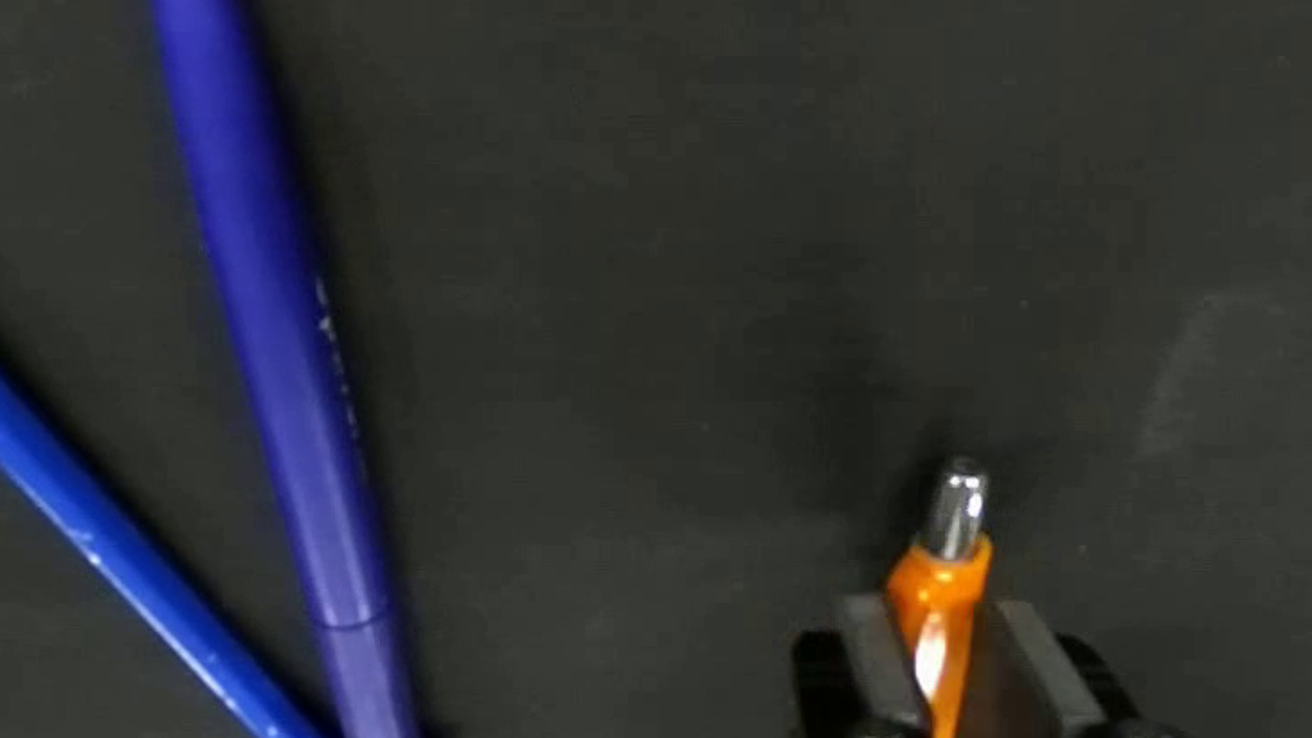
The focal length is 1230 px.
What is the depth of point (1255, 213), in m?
0.14
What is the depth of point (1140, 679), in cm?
19.5
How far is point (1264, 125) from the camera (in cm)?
13.7
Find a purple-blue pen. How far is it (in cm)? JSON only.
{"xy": [215, 69], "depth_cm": 12.0}
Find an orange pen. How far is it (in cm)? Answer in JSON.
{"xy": [934, 587], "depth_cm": 16.5}
